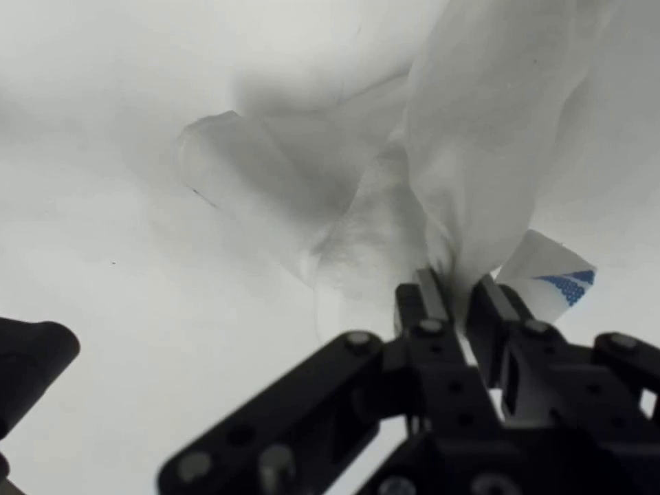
which is deeper the towel seen at column 493, row 130 or point column 98, row 84 point column 98, row 84
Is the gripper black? Yes, mostly black
Tell me the distance from the viewpoint to point column 374, row 49. Give it in cm. 32.8
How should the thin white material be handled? Gently, to avoid tearing it
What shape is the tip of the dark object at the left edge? Rounded
I want to know how far point column 611, row 130 is from the camera. Give it in cm. 32.0
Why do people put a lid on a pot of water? To make it boil faster
